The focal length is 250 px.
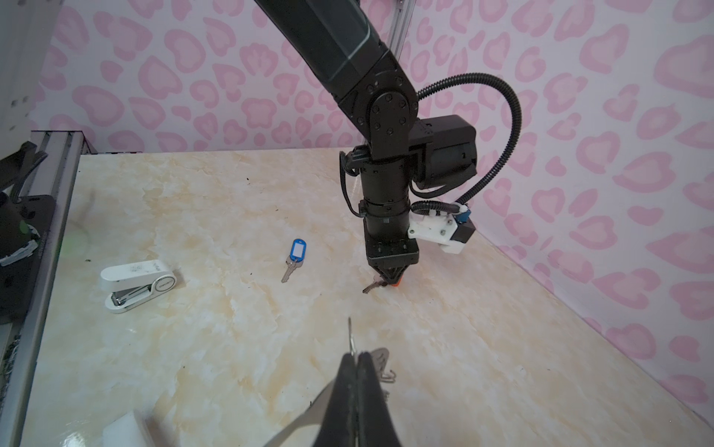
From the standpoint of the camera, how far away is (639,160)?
1.317 feet

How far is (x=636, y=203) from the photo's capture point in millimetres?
411

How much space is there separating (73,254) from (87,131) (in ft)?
1.14

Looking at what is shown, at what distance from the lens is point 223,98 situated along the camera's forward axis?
23.78 inches

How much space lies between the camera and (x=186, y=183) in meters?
0.47

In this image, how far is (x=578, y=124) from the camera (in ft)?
1.49

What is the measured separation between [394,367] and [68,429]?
0.31 metres

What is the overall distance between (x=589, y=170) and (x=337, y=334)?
0.51 m

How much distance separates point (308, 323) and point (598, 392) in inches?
16.68

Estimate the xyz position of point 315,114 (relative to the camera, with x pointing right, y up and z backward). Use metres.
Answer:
(-0.118, 0.311, -0.755)

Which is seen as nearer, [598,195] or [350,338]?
[350,338]

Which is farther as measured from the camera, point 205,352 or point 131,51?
point 131,51

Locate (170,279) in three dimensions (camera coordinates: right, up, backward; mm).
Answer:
(-227, -64, -308)

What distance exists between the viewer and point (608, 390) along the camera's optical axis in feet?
1.20

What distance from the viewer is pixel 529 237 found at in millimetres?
544

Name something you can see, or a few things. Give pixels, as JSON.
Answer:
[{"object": "keyring", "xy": [380, 356]}]

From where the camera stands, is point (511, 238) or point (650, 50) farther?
point (511, 238)

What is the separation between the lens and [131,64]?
1.611 ft
